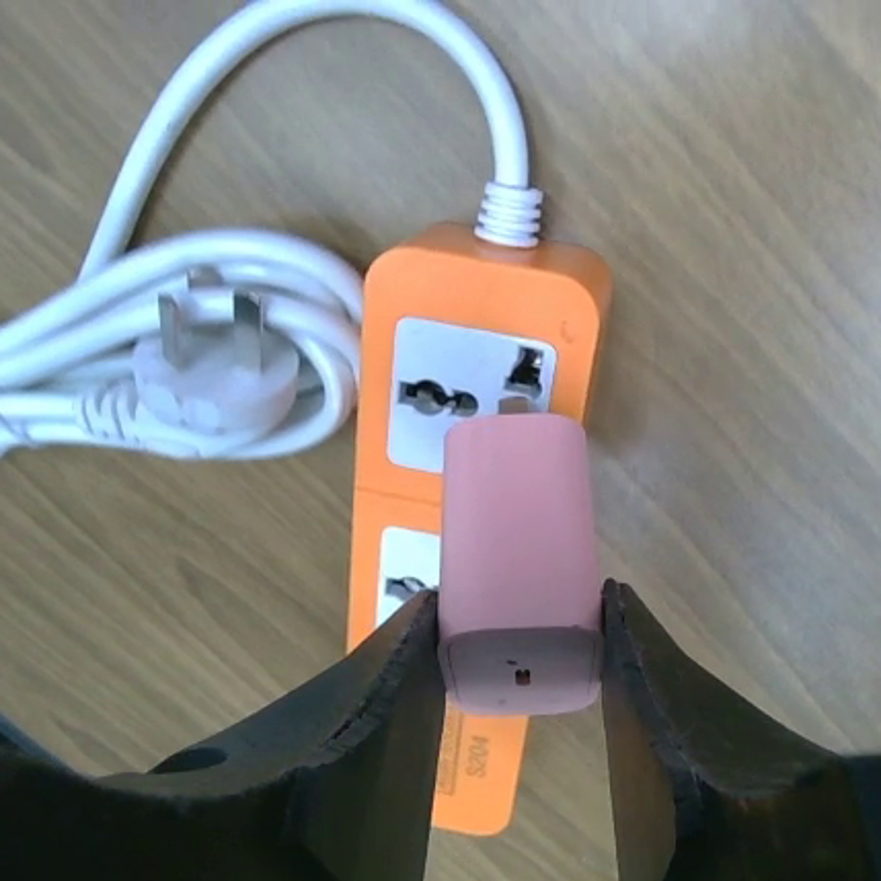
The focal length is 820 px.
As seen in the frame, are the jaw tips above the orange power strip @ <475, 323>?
no
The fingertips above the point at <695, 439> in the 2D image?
no
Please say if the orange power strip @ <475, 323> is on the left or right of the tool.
left
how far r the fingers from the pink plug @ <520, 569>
15 mm
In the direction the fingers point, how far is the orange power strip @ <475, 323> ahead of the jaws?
51 mm
